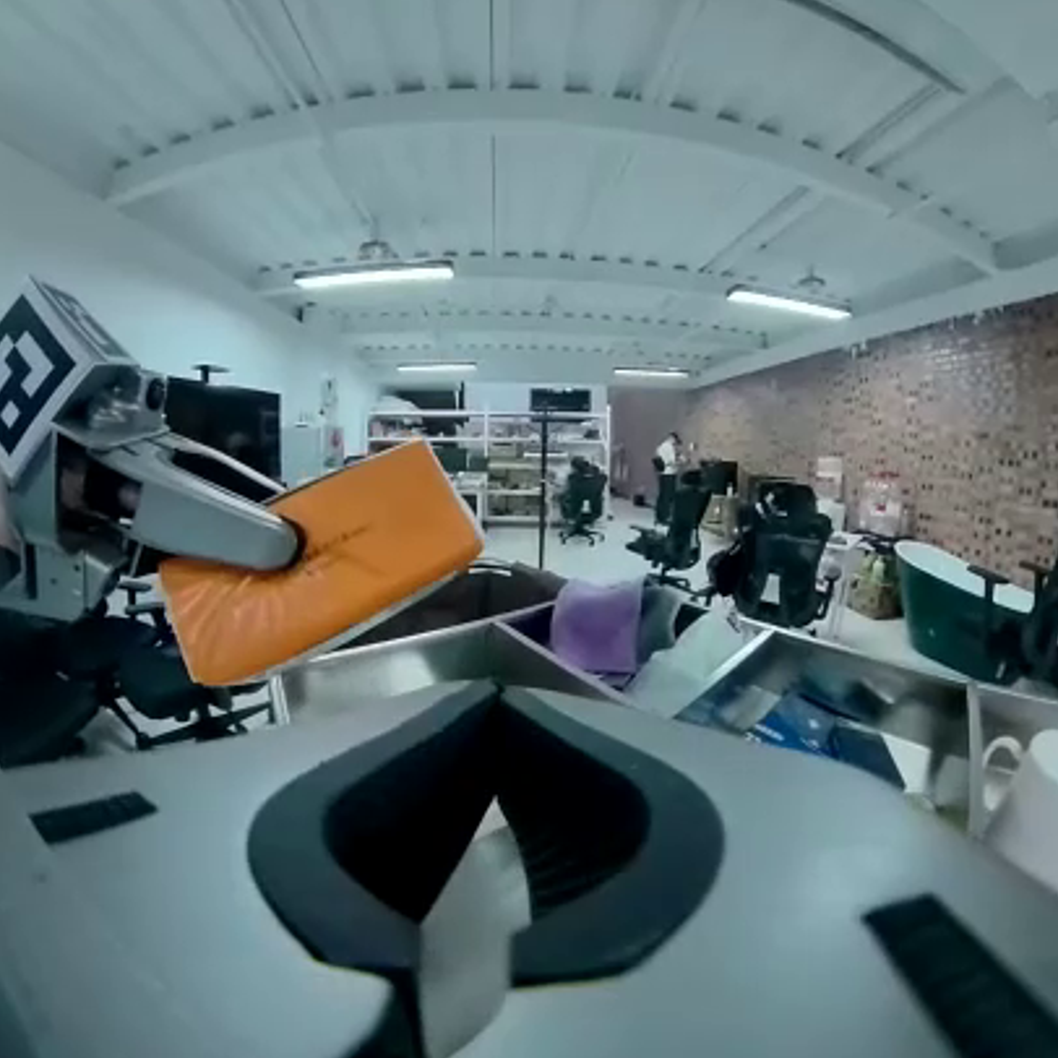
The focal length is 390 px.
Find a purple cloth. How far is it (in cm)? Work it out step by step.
Pixel: (595, 621)
Endpoints: (551, 628), (637, 628)
Span in the image = 637 − 551 = 86 px
Real span ≈ 9.2 cm
Distance = focal length × real span / span in the image = 390 × 9.2 / 86 = 41.7 cm
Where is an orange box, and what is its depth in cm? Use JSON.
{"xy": [386, 527], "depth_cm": 18.8}
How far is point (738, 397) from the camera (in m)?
4.83
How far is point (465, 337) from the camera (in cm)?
436.2
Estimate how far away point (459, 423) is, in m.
4.71
